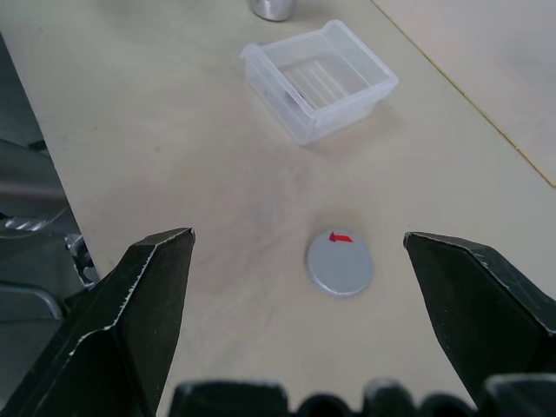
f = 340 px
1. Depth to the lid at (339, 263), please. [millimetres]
The camera is 251 millimetres from the lid at (339, 263).
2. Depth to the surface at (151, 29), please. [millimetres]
The camera is 335 millimetres from the surface at (151, 29).
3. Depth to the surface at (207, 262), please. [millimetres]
The camera is 237 millimetres from the surface at (207, 262).
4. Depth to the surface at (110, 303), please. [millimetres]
The camera is 60 millimetres from the surface at (110, 303).
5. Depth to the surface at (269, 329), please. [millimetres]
The camera is 224 millimetres from the surface at (269, 329).
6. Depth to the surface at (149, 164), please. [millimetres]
The camera is 263 millimetres from the surface at (149, 164).
